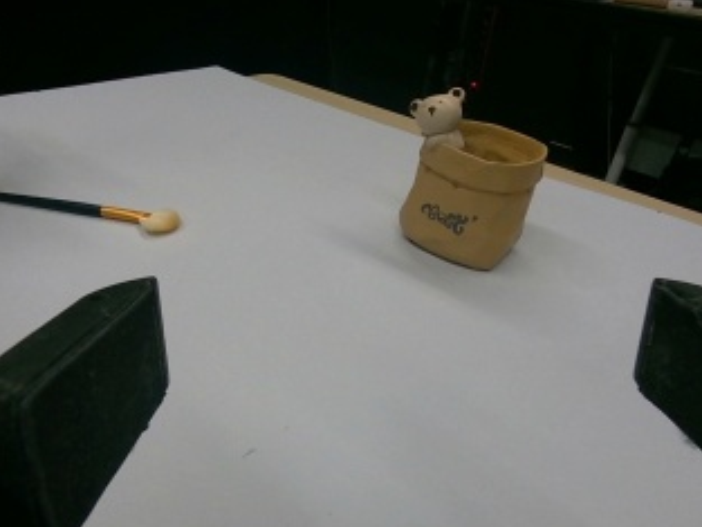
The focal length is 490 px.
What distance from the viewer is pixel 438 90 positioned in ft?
6.282

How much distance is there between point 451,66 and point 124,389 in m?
2.073

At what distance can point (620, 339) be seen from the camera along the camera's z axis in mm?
276

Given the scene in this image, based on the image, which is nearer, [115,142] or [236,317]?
[236,317]

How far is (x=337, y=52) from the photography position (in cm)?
160.7

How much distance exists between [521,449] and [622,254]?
0.681 feet

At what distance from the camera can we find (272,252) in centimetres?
32.5

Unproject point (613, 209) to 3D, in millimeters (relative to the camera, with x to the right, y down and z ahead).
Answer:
(224, -46, 411)

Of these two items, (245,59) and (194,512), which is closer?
(194,512)

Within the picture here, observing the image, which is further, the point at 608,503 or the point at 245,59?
the point at 245,59

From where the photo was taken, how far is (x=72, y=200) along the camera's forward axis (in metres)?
0.362

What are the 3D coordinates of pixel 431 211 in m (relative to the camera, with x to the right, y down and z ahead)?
(0.052, -0.033, 0.316)

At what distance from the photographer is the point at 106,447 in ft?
0.228

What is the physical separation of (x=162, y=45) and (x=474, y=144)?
1.136 metres

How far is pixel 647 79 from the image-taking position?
1.399m

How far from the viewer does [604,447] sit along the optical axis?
21.5 centimetres

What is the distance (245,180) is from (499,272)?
0.219 metres

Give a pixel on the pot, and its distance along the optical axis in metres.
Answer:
(467, 207), 0.299 metres
